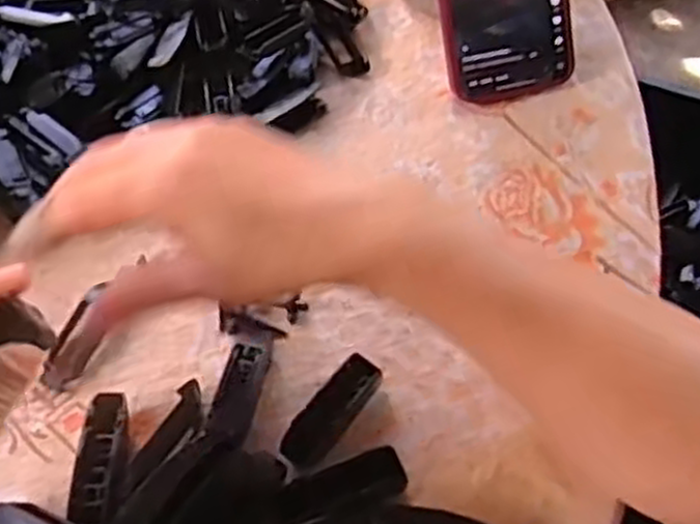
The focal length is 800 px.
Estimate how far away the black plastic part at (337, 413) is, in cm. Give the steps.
Edges: (375, 365), (287, 462)
Real size ≈ 5.8 cm
Size in the image = √((375 − 287)² + (462 − 365)²) = 131 px
Depth = focal length × real size ÷ size in the image = 800 × 5.8 ÷ 131 = 35.4 cm
